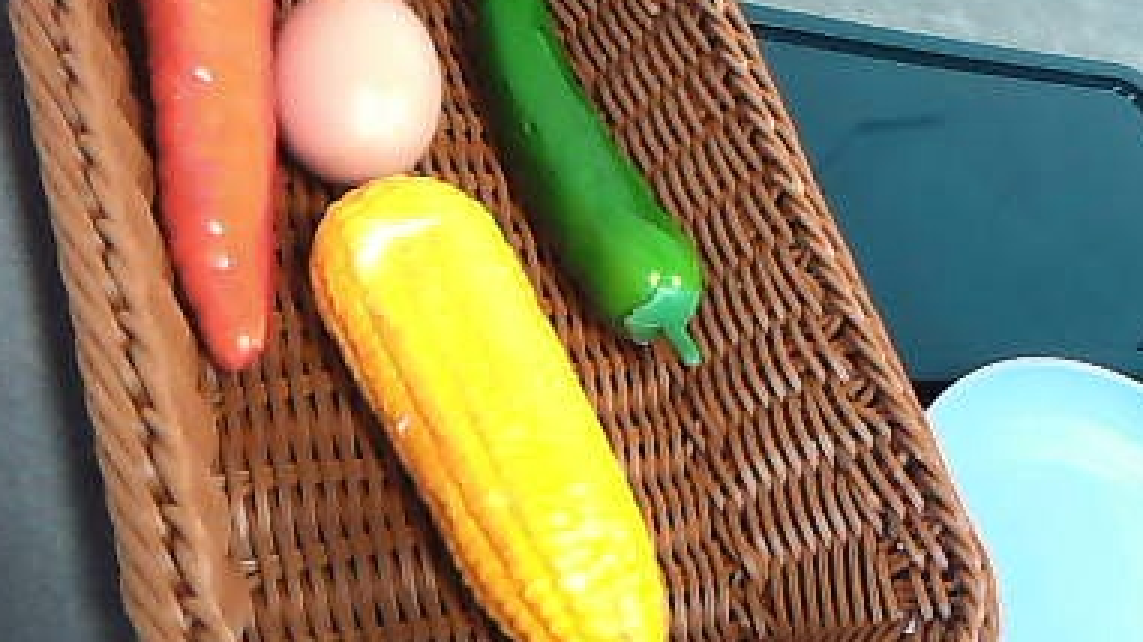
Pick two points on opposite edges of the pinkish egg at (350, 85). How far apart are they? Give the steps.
Physical size ≈ 4.1 cm
Edge pixels: (277, 85), (442, 85)
Apparent size = 442 - 277 = 165 px
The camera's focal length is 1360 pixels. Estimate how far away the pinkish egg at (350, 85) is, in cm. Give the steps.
Depth = focal length * physical size / apparent size = 1360 * 4.1 / 165 = 33.8 cm
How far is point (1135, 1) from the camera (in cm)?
69.1
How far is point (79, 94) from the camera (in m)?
0.282
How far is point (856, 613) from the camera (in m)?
0.351
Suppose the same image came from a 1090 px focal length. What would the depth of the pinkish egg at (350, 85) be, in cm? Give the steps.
Depth = focal length * physical size / apparent size = 1090 * 4.1 / 165 = 27.1 cm
